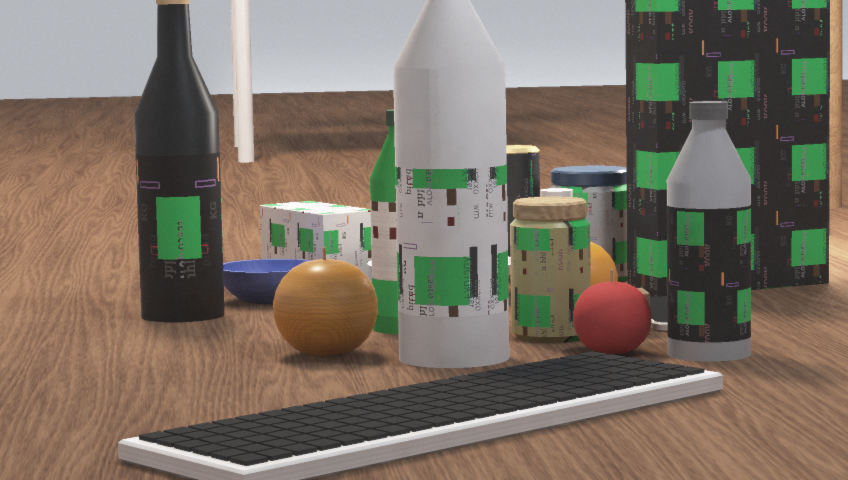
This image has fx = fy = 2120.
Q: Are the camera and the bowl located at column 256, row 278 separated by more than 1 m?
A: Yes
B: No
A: A
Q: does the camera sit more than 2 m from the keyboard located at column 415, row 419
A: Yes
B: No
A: B
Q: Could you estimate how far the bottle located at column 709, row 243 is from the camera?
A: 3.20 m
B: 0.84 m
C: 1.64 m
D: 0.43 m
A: C
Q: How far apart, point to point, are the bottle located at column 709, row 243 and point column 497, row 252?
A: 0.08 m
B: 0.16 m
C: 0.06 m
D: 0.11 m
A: B
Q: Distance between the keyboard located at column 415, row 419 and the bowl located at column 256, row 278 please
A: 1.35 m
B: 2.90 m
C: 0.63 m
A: C
